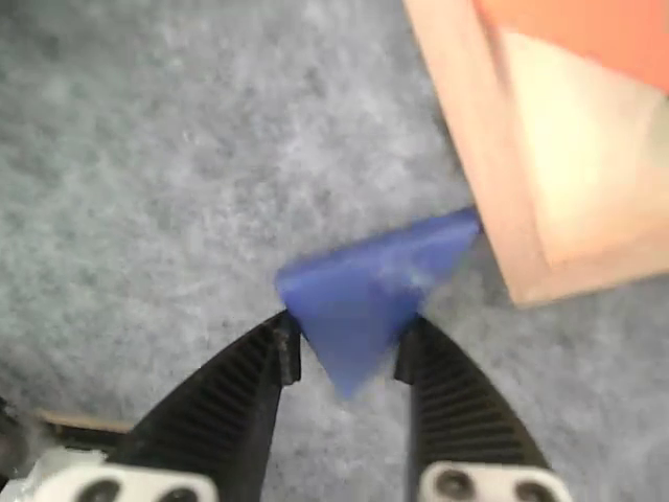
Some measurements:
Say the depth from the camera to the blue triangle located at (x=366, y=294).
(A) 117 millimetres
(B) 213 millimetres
(A)
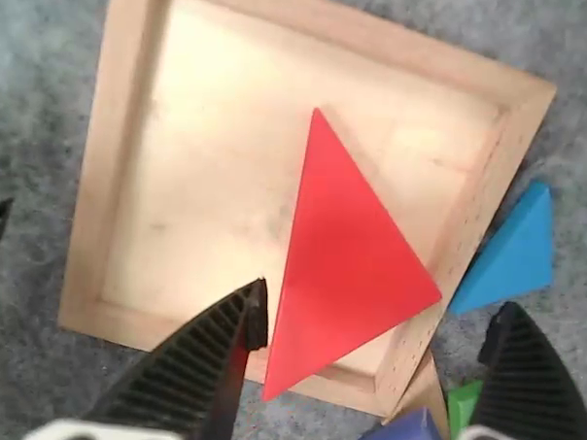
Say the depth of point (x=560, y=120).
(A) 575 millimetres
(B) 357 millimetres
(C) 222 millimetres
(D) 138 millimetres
(D)
